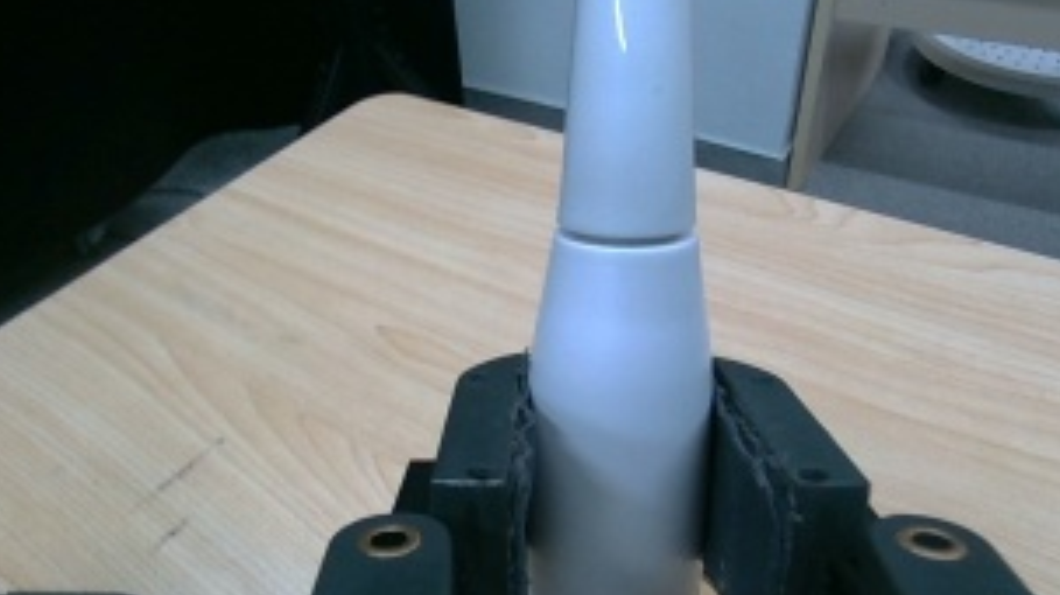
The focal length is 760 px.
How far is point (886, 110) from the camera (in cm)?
159.4
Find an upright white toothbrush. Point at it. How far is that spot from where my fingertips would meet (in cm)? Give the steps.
Where the fingertips would meet: at (608, 415), depth ≈ 11.2 cm
Upright white toothbrush: at (613, 477), depth ≈ 8.7 cm
Ahead = object depth − fingertip depth = 8.7 − 11.2 = -2.5 cm
Right of the fingertips ≈ -0.1 cm
Down from the fingertips ≈ 0.6 cm
Distance = √(ahead² + right² + down²) = √((-2.5)² + (-0.1)² + 0.6²) = 2.6 cm
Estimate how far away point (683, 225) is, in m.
0.083
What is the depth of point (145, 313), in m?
0.352
